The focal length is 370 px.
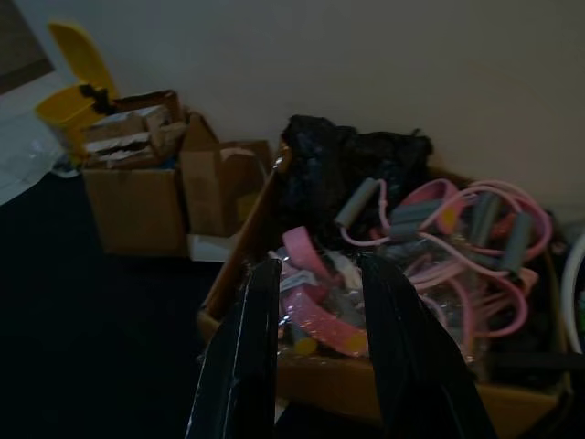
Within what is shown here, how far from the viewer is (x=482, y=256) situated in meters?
0.582

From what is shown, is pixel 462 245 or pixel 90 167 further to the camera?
pixel 90 167

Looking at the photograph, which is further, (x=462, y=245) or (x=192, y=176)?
(x=192, y=176)

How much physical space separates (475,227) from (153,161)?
745 millimetres

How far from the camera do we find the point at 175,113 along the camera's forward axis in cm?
103.6

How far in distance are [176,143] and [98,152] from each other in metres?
0.197

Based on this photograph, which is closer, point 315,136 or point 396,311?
point 396,311

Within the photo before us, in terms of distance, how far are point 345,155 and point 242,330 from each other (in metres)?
0.666

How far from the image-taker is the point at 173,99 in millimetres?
1046

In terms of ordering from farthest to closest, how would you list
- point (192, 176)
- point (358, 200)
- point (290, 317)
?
point (192, 176)
point (358, 200)
point (290, 317)

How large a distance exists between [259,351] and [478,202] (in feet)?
2.073

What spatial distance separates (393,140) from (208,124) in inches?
23.45

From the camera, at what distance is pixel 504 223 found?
1.994ft

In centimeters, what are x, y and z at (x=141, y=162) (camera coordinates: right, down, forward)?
(-37.7, -13.1, 94.6)

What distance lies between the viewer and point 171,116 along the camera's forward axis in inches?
40.07

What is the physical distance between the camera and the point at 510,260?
546 millimetres

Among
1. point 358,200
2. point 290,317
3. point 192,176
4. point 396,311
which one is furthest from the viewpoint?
point 192,176

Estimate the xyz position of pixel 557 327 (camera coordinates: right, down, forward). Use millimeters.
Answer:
(382, 163, 537)

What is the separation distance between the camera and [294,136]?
0.748 metres

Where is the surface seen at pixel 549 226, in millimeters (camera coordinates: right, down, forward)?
(402, 19, 581)

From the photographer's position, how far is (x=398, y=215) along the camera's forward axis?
2.036 feet

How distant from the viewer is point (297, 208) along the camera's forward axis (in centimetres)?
73.1

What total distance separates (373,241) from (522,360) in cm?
26.1
